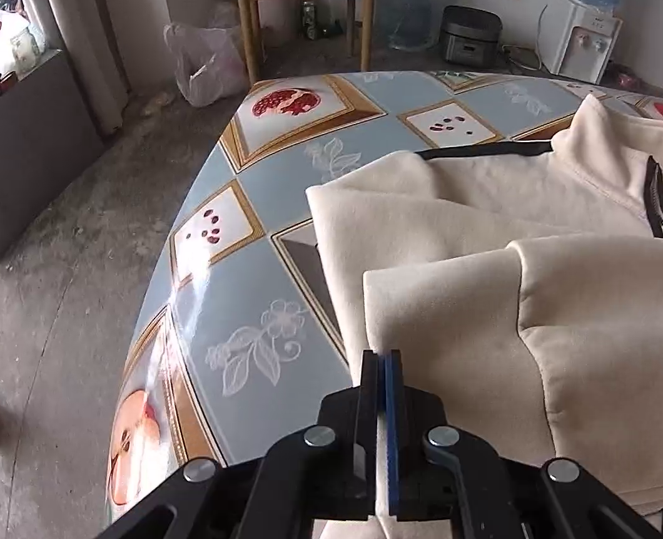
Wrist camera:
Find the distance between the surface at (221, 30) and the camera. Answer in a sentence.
The surface at (221, 30) is at a depth of 106.1cm.
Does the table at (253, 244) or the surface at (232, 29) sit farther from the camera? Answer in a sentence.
As for the table at (253, 244) and the surface at (232, 29), the farther away is the surface at (232, 29).
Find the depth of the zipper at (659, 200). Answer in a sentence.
The estimated depth of the zipper at (659, 200) from the camera is 22.2cm.
